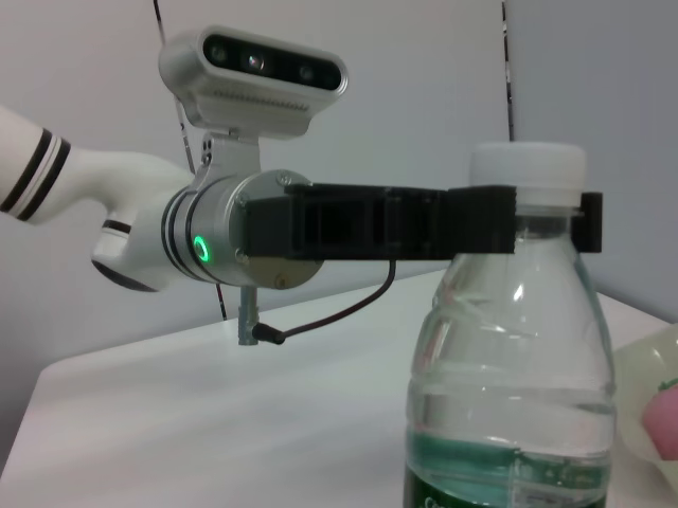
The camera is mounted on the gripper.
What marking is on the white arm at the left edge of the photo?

Dark bands around it.

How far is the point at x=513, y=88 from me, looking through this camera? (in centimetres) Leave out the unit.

81.1

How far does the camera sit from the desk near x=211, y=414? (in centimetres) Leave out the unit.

56.2

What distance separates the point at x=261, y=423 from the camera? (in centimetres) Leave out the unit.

53.4

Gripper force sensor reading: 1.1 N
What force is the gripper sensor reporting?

1.1 N

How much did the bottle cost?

The photo can't tell that.

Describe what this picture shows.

A white robot arm with a camera mounted on it holds a clear plastic bottle near its cap with a black gripper, above a white table.

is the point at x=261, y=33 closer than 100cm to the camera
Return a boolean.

true

